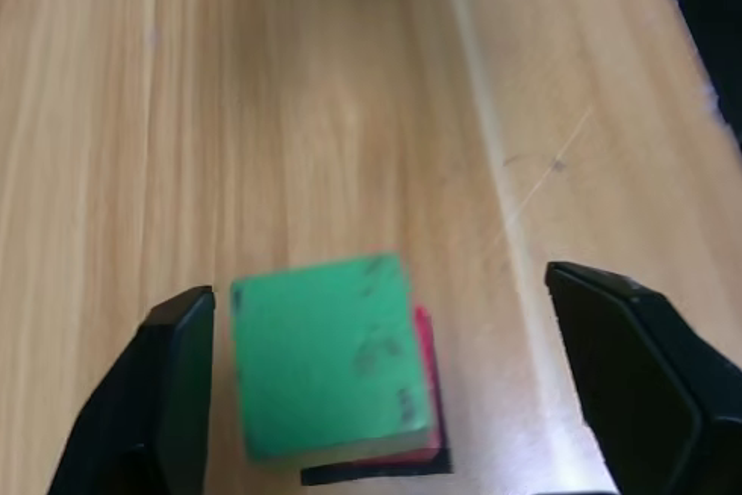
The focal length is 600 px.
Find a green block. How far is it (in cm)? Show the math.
Position in the image: (333, 389)
Opposite edges: (238, 380), (418, 348)
Size in the image = sqrt((418 - 238)^2 + (380 - 348)^2) = 183 px
True size: about 4.2 cm
Distance = focal length * true size / size in the image = 600 * 4.2 / 183 = 13.8 cm
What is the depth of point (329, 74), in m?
0.254
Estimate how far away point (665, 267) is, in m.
0.209
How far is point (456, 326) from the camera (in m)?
0.210
